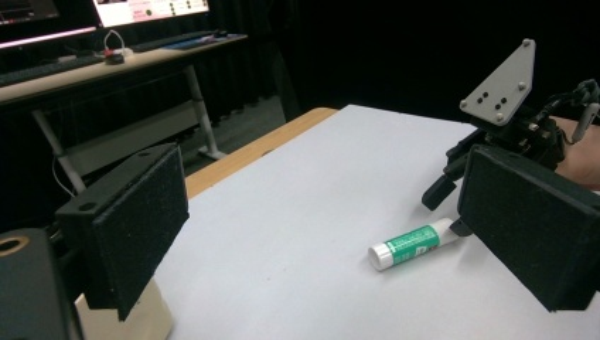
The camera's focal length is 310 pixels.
Prompt: Estimate depth: the point at (286,296). Reply in plain English.
Response: The camera sees the point at (286,296) at a depth of 30.5 centimetres.

Prompt: Is the point at (433,85) at a shallower depth than the point at (340,323)?
Response: No

Prompt: Judging from the image, how far is the point at (433,85) from the point at (432,269)? Reply in plain English.
Response: The distance of the point at (433,85) from the point at (432,269) is about 87.9 centimetres.

